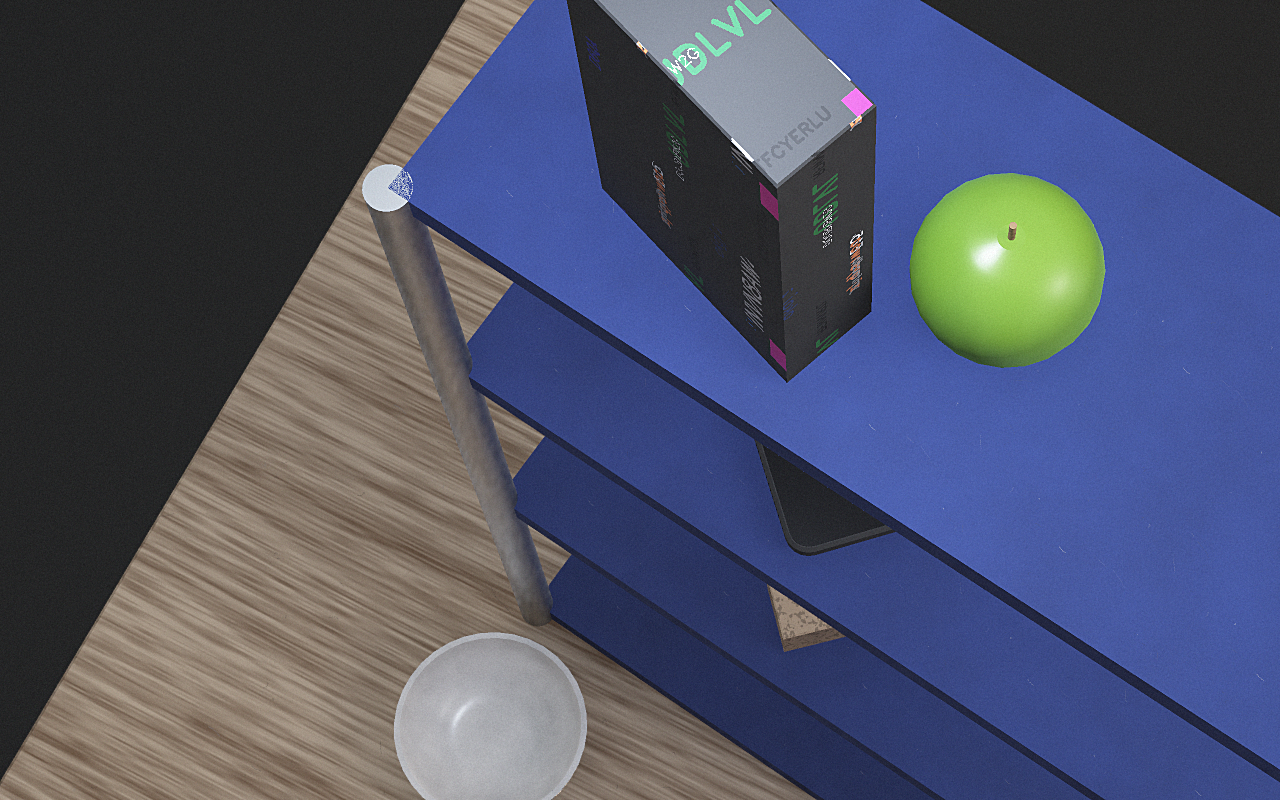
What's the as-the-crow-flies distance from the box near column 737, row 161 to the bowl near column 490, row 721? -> 0.75 m.
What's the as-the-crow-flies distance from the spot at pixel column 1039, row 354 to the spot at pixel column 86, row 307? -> 1.53 m.
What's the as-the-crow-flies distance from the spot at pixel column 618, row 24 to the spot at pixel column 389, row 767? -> 0.77 m.
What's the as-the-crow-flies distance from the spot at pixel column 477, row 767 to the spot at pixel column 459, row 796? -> 0.02 m.
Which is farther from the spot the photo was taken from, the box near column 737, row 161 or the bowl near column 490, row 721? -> The bowl.
